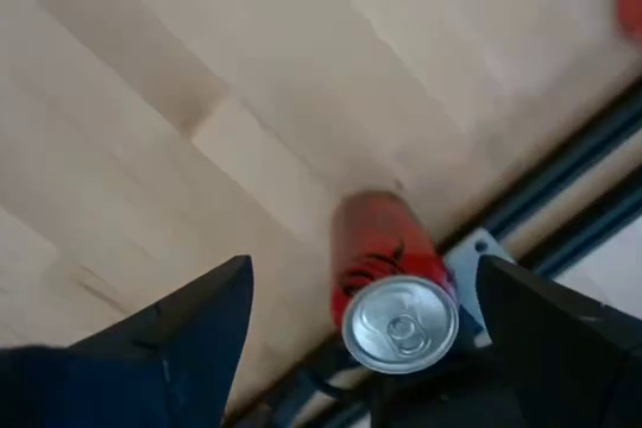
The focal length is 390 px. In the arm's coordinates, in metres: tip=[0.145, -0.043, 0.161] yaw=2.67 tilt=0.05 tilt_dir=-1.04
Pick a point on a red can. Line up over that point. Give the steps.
Red can: at (391, 301)
Where the gripper would land: (355, 158)
Error right in the image ≈ 0.014 m
Error up in the image ≈ -0.037 m
Image right, in the arm's axes = (cos(yaw), sin(yaw)) = (cos(2.67), sin(2.67)) = (-0.891, 0.454)
Image up, in the arm's axes = (-sin(yaw), cos(yaw)) = (-0.454, -0.891)
Move = error right · image right + error up · image up = 0.014 · (-0.891, 0.454) + (-0.037) · (-0.454, -0.891) = (0.004, 0.039) m
New position = tip + move = (0.145, -0.043) + (0.004, 0.039) = (0.149, -0.004) m
Length of the move = √(0.004² + 0.039²) = 0.039 m
Lined up before the move (within 0.02 m)? 0.039 ≥ 0.02, so no
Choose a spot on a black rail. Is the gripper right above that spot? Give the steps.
Black rail: at (570, 226)
Where the gripper would land: (355, 158)
Error right in the image ≈ 0.159 m
Error up in the image ≈ -0.047 m
Image right, in the arm's axes = (cos(yaw), sin(yaw)) = (cos(2.67), sin(2.67)) = (-0.891, 0.454)
Image up, in the arm's axes = (-sin(yaw), cos(yaw)) = (-0.454, -0.891)
Move = error right · image right + error up · image up = 0.159 · (-0.891, 0.454) + (-0.047) · (-0.454, -0.891) = (-0.120, 0.114) m
New position = tip + move = (0.145, -0.043) + (-0.120, 0.114) = (0.025, 0.071) m
Length of the move = √((-0.120)² + 0.114²) = 0.166 m
Lined up (within 0.02 m)? 0.166 ≥ 0.02, so no
